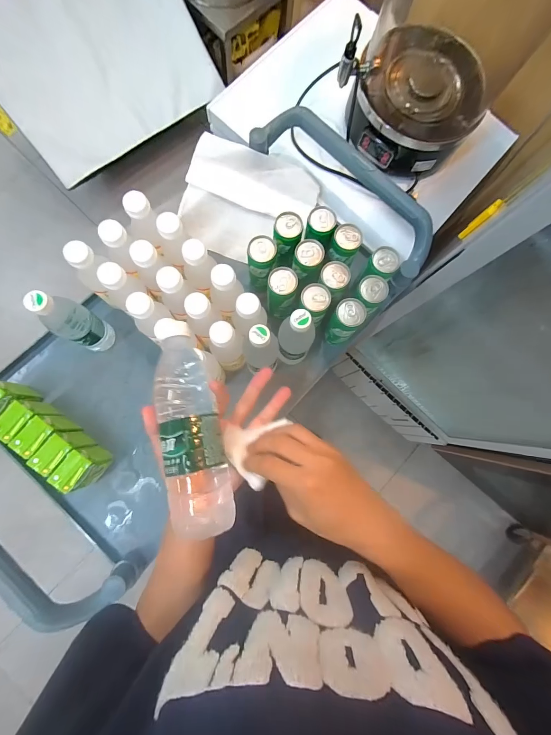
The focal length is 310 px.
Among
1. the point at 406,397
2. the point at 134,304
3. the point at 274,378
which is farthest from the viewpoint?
the point at 406,397

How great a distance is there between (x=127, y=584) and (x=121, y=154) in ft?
5.70

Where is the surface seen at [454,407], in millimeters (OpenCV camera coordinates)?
(617, 136, 1072)

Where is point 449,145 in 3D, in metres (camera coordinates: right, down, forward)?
(0.394, -0.503, 0.707)

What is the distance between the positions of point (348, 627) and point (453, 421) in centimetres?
101.8

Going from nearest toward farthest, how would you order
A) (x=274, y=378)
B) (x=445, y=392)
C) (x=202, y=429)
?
1. (x=202, y=429)
2. (x=274, y=378)
3. (x=445, y=392)

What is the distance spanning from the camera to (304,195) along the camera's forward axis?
72.6 centimetres

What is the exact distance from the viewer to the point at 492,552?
4.780 ft

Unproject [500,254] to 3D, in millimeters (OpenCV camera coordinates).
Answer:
(373, -187, 516)

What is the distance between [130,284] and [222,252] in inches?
9.47

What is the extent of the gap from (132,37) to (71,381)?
1565mm

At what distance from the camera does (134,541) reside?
2.051ft

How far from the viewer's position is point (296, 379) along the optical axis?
0.69 metres

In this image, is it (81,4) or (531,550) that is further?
(531,550)

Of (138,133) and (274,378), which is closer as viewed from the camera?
(274,378)

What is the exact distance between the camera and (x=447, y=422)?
1.14 metres

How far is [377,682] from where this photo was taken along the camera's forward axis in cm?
22.3

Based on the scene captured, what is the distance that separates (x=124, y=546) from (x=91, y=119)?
1.71 metres

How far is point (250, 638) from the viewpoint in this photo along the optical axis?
0.840 feet

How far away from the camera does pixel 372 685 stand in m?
0.22

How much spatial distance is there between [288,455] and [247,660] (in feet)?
0.51

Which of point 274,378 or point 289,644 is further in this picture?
point 274,378

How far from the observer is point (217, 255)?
2.408 feet
